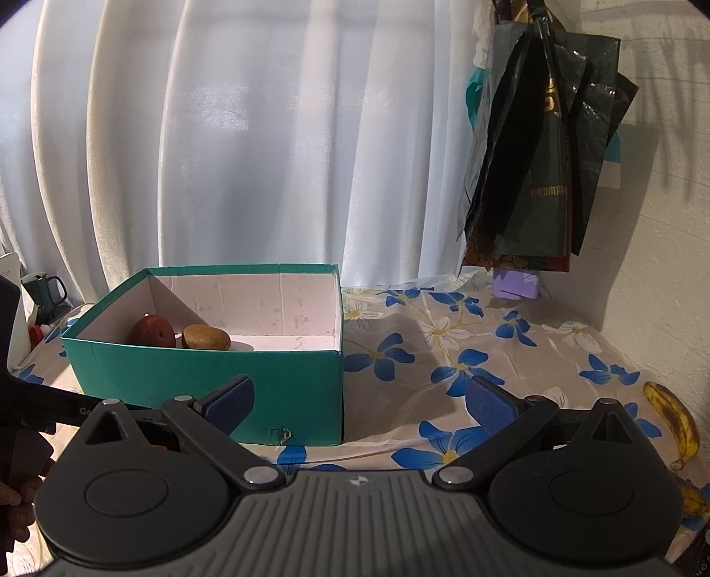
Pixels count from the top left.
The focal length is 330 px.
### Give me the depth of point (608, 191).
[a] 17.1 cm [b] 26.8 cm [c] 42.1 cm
c

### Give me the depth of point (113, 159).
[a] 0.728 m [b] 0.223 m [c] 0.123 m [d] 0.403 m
d

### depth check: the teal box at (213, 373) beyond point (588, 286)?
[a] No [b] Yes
a

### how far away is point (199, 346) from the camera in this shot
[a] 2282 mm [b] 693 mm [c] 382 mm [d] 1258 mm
c

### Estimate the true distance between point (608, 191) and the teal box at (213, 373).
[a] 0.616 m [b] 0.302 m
a

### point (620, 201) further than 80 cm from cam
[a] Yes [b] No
b

